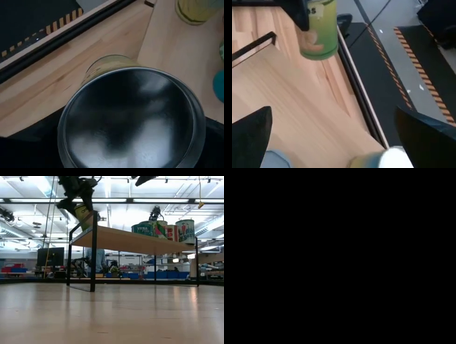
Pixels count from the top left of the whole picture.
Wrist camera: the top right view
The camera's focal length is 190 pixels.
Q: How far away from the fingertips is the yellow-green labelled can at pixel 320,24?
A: 174 millimeters
